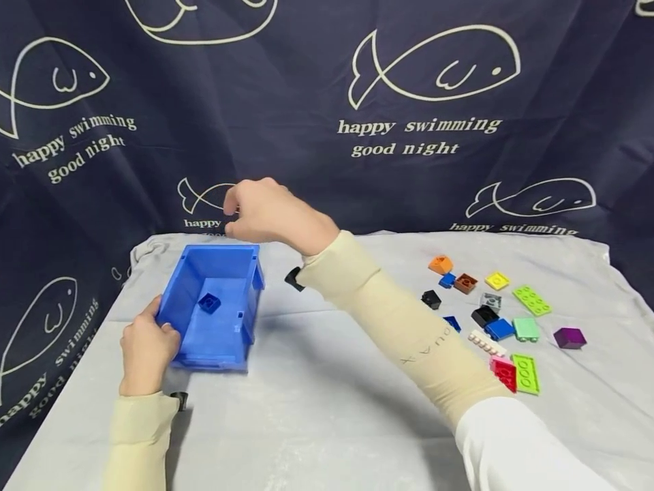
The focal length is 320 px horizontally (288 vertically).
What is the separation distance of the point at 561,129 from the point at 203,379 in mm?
753

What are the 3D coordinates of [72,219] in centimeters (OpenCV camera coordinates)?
(-48.0, -5.3, 56.6)

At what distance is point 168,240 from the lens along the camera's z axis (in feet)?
2.559

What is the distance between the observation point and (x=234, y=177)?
2.063 feet

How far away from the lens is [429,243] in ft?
2.359

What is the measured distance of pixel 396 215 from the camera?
29.77 inches

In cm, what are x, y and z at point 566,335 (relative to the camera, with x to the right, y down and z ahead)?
(40.6, 16.9, 58.1)

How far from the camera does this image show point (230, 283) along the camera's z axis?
663 millimetres

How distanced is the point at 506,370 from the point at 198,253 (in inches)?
23.64

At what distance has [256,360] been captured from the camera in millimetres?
567

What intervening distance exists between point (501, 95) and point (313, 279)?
427 millimetres

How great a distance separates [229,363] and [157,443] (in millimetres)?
149

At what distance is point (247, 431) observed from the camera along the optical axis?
18.97 inches

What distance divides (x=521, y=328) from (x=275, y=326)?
44.4 cm

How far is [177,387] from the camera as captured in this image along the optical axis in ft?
1.742

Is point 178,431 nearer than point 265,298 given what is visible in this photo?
Yes

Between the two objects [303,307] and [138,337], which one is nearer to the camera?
[138,337]

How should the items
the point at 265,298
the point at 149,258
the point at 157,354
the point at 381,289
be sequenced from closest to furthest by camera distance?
the point at 381,289, the point at 157,354, the point at 265,298, the point at 149,258

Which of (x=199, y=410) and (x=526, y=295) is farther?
(x=526, y=295)

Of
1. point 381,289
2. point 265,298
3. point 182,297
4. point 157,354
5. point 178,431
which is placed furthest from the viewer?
point 265,298

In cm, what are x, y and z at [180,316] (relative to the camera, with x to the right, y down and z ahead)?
(-28.0, 15.0, 59.2)

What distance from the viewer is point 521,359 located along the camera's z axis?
0.564 m

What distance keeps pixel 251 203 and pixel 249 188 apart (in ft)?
0.078
